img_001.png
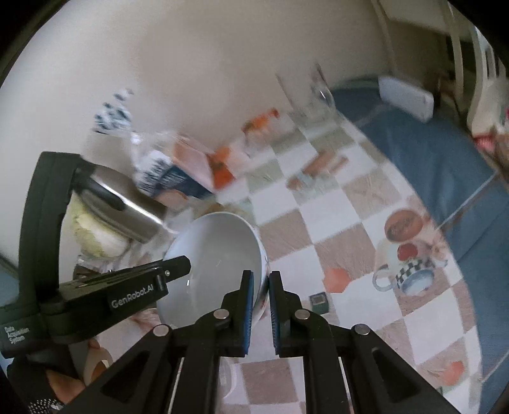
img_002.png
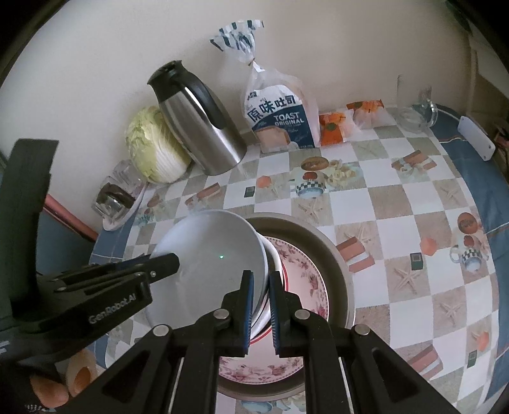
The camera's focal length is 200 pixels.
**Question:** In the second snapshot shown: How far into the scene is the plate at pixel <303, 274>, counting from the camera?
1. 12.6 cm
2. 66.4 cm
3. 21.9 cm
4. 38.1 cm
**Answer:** 3.

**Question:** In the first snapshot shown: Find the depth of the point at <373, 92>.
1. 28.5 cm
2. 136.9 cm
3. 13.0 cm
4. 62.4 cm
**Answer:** 1.

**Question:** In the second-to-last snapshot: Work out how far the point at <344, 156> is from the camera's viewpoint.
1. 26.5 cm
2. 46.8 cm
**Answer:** 1.

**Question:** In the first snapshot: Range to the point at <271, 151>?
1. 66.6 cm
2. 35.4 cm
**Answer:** 2.

